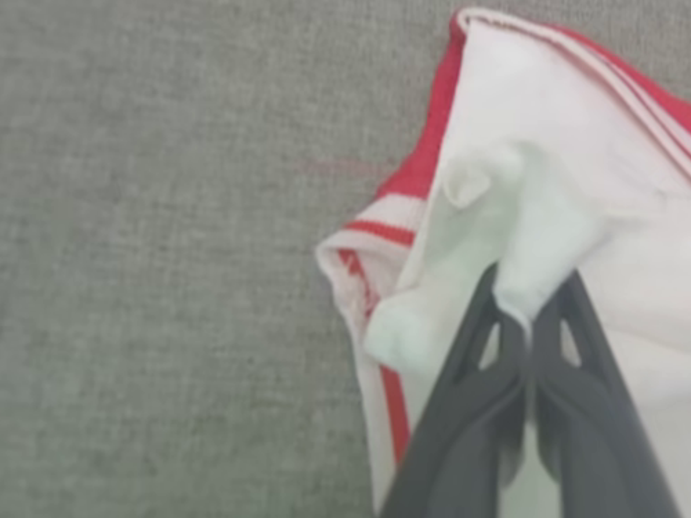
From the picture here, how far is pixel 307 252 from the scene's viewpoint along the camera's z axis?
0.480ft

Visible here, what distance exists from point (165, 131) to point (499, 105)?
2.77 inches

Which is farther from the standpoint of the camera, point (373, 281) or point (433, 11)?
point (433, 11)

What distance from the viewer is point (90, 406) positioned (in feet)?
0.451

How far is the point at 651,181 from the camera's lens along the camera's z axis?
0.146m

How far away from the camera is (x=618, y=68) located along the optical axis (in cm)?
16.0

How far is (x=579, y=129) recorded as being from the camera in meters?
0.151

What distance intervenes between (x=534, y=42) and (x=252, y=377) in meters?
0.099

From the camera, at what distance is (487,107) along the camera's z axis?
0.153 m

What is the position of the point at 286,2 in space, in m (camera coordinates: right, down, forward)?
(-0.013, -0.061, 0.167)

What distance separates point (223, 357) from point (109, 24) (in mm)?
78

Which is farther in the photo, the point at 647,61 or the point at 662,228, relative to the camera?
the point at 647,61

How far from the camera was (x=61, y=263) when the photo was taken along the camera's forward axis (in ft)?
0.478

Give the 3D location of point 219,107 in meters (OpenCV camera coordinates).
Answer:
(-0.026, -0.033, 0.157)

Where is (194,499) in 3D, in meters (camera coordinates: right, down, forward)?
(-0.025, 0.042, 0.133)

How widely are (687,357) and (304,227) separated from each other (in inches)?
3.34

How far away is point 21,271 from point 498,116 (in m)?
0.097

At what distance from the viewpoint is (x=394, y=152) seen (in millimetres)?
154

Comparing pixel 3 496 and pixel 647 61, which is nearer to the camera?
pixel 3 496

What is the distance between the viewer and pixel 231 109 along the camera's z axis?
0.157 meters

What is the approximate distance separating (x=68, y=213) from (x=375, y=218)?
2.25 inches
